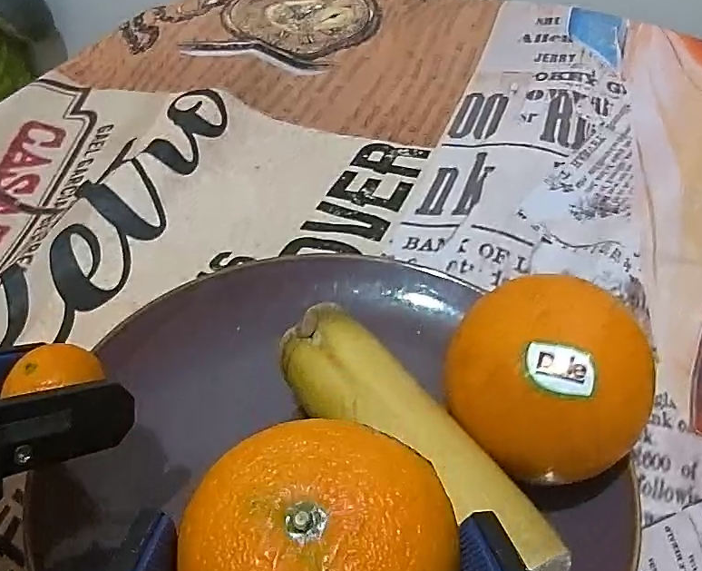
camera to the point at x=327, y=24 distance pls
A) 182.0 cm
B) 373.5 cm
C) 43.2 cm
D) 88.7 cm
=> C
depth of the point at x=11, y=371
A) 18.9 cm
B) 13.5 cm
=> B
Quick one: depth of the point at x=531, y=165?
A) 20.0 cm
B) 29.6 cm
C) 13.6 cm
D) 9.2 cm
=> B
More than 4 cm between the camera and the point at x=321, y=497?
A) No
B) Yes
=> B
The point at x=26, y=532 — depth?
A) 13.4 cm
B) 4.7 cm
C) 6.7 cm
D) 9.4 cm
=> A
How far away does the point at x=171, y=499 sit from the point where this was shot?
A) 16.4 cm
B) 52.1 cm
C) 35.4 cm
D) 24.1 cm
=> A
